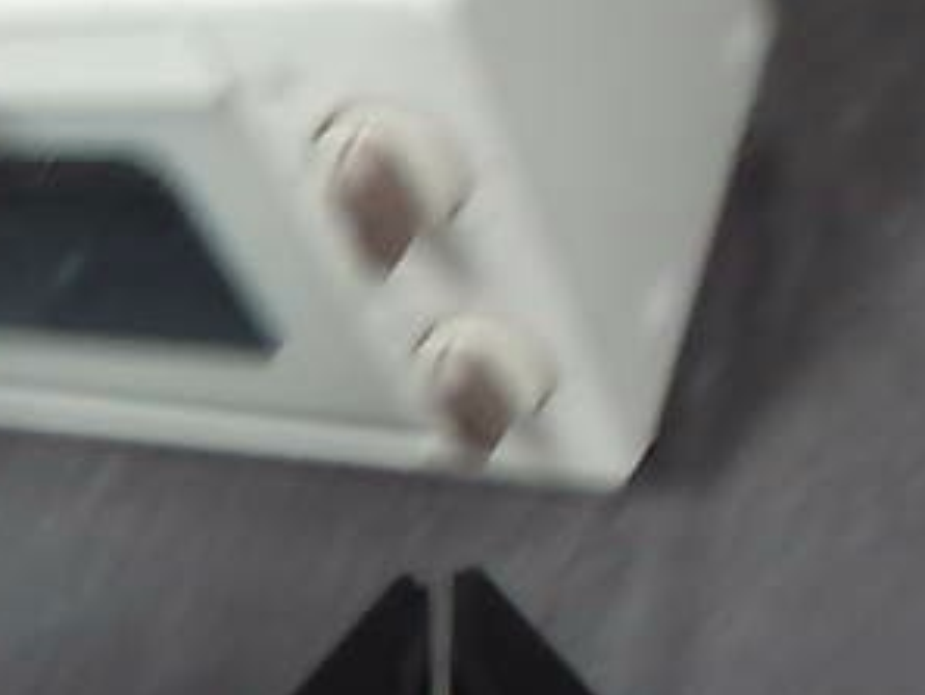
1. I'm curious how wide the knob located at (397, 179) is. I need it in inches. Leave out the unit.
1.3
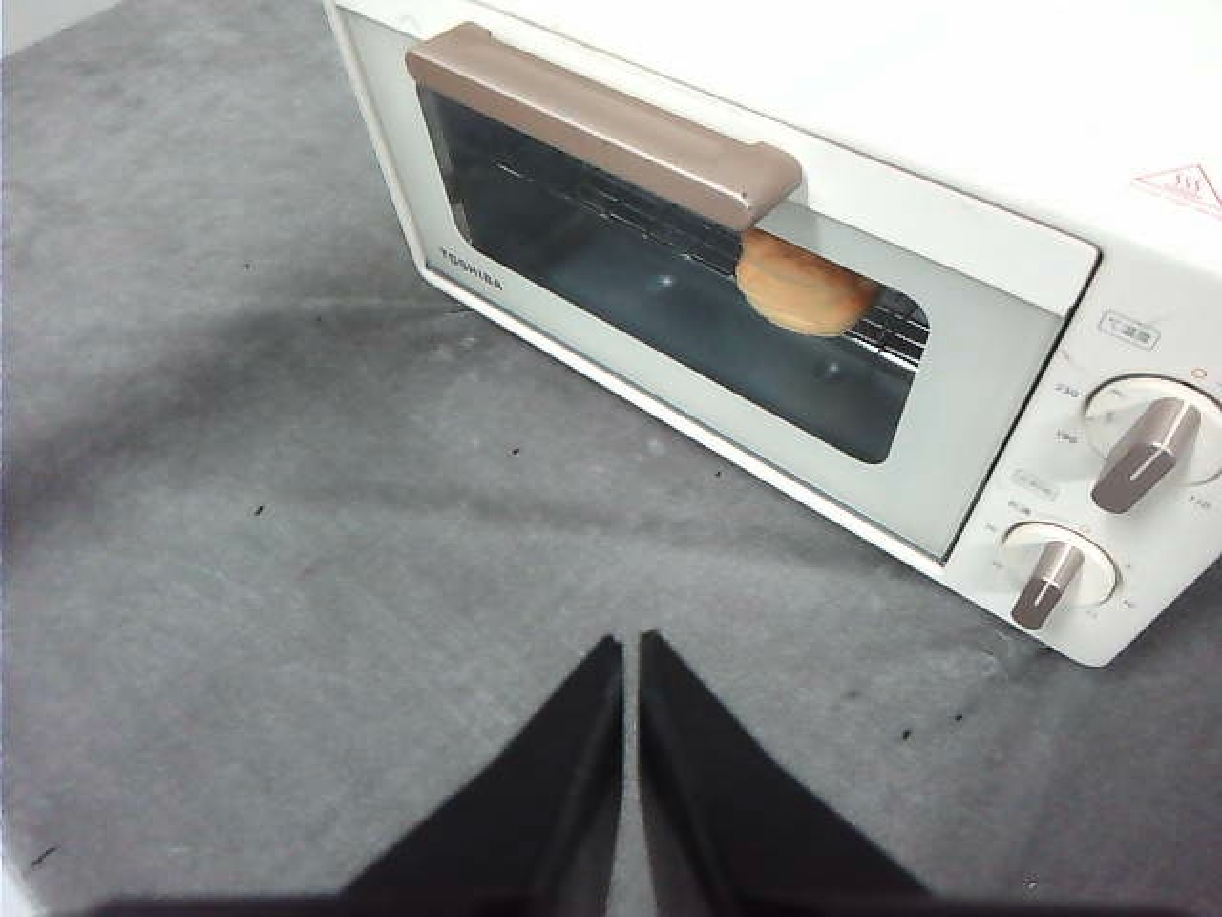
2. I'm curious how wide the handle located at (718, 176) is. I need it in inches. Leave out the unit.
0.9
